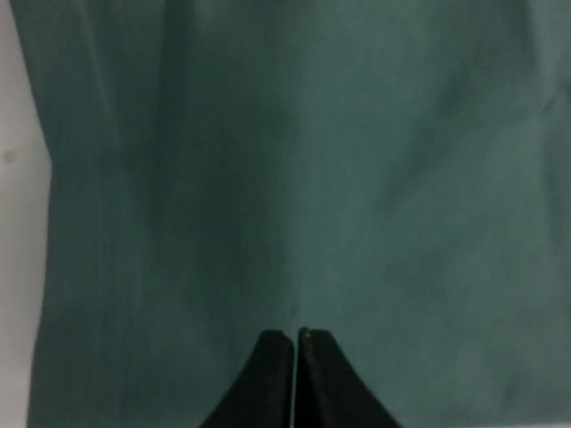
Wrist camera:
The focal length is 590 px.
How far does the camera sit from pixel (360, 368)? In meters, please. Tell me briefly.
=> The estimated depth of pixel (360, 368) from the camera is 0.184 meters.
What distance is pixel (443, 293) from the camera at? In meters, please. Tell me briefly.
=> Relative to the camera, pixel (443, 293) sits at a depth of 0.183 meters.
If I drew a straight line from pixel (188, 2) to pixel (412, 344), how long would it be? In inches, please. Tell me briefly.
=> The distance separating pixel (188, 2) and pixel (412, 344) is roughly 4.8 inches.
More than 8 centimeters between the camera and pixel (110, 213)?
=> Yep.
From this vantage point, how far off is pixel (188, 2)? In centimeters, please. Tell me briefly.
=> From the viewpoint of this photo, pixel (188, 2) is 16.3 centimeters away.
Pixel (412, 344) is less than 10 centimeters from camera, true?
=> Nope.
